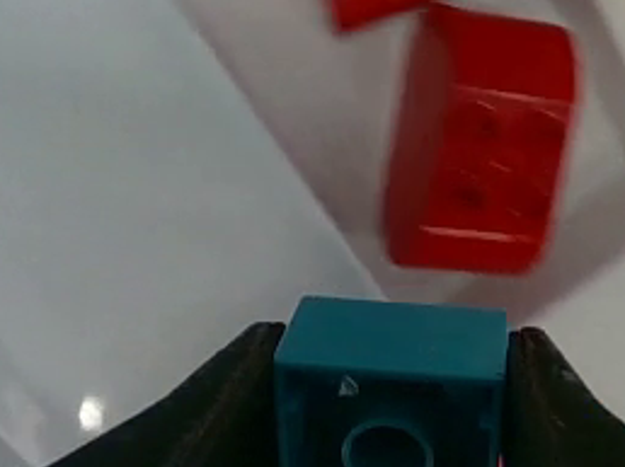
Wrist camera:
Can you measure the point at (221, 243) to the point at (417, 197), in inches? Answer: The point at (221, 243) and the point at (417, 197) are 2.2 inches apart.
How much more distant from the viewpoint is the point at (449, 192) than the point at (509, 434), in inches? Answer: From the camera, the point at (449, 192) is more distant than the point at (509, 434) by 3.9 inches.
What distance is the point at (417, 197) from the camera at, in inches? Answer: From the viewpoint of this photo, the point at (417, 197) is 8.7 inches away.
